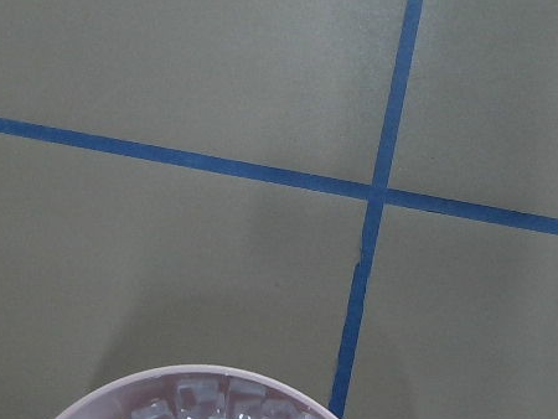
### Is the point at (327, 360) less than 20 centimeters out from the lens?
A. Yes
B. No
B.

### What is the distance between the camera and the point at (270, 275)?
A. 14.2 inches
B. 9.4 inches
A.

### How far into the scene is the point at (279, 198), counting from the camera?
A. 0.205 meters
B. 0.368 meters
B.

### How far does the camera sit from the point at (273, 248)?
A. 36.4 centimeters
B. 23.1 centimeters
A.

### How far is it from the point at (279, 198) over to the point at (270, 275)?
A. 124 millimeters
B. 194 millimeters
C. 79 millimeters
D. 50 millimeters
D.

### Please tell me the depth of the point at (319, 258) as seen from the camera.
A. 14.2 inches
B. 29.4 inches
A.

